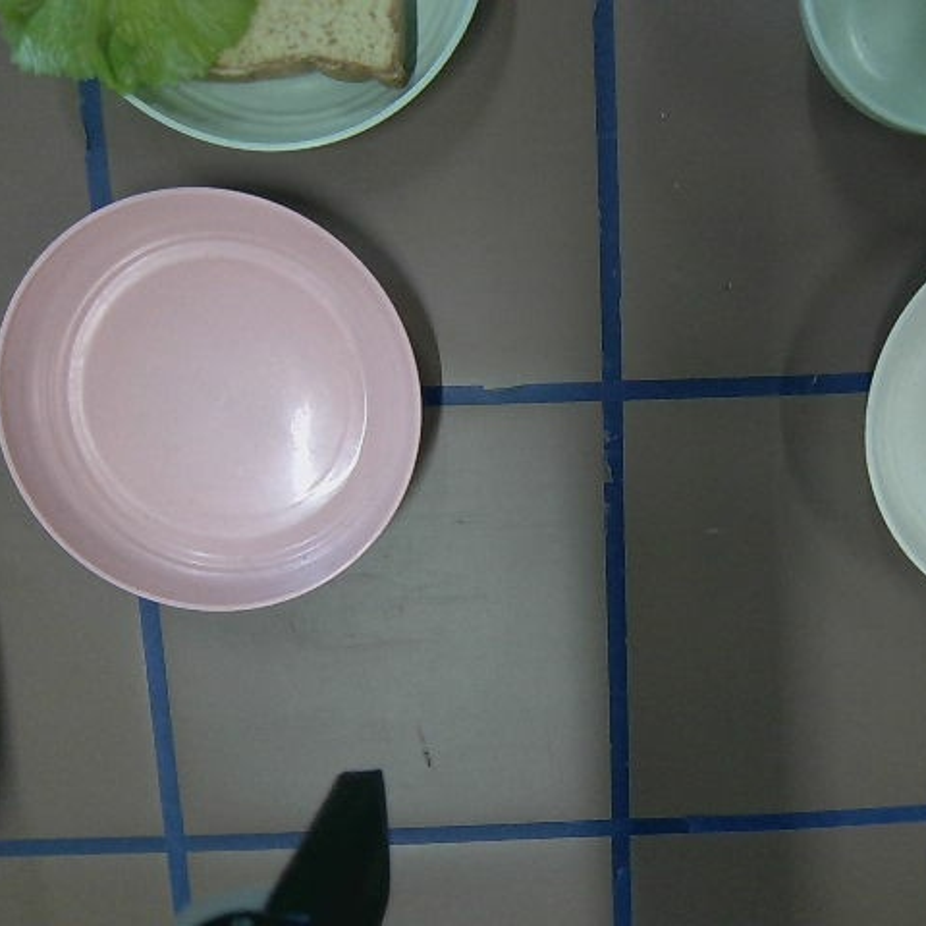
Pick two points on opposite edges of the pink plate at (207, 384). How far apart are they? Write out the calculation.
True size: about 20.1 cm
Opposite edges: (207, 190), (207, 608)
Apparent size = 608 - 190 = 418 px
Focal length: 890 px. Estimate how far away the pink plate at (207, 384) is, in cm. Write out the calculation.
Distance = focal length * true size / apparent size = 890 * 20.1 / 418 = 42.8 cm
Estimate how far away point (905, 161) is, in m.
0.43
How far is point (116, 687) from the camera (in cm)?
47.1
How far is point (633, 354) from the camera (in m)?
0.45
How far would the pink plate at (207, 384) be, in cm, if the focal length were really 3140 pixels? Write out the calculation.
Distance = focal length * true size / apparent size = 3140 * 20.1 / 418 = 151.0 cm
